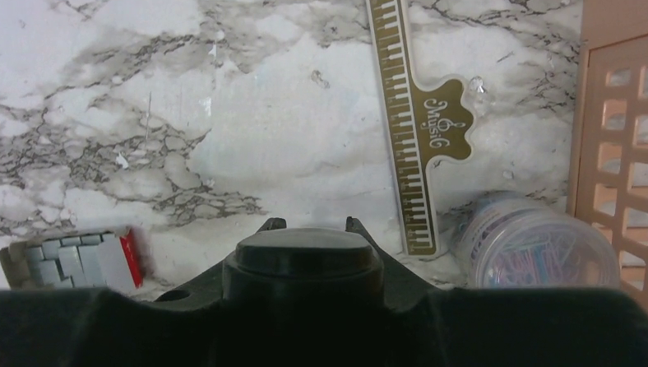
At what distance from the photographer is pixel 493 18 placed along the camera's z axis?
185 millimetres

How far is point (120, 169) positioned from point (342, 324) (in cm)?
19.3

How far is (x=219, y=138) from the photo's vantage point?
0.208 metres

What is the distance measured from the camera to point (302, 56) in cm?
19.6

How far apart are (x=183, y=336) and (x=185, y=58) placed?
186mm

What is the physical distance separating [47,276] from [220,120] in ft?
0.480

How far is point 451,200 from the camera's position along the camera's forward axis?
8.06 inches

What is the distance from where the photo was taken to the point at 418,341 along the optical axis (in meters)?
0.038

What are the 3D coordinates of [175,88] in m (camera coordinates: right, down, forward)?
(-0.085, -0.054, 0.204)

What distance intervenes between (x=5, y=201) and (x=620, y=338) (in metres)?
0.298

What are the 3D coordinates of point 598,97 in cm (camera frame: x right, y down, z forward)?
(13.8, -4.3, 17.5)

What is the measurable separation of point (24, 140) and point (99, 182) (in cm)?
5.2

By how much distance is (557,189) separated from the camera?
0.655 feet

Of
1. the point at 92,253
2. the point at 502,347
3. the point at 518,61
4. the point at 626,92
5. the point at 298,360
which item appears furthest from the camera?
the point at 92,253

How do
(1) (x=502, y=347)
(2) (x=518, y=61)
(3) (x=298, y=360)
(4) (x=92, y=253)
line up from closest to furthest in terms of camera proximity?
1. (1) (x=502, y=347)
2. (3) (x=298, y=360)
3. (2) (x=518, y=61)
4. (4) (x=92, y=253)

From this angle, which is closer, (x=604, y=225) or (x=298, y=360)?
(x=298, y=360)

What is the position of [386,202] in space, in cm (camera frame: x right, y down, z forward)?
(3.6, 1.1, 20.8)

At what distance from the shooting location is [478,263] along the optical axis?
6.61 inches

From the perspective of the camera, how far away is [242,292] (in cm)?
7.5

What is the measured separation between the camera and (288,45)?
195 mm

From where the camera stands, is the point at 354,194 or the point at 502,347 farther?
the point at 354,194

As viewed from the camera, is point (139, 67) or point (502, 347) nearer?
point (502, 347)

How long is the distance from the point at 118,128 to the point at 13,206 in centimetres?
8.9
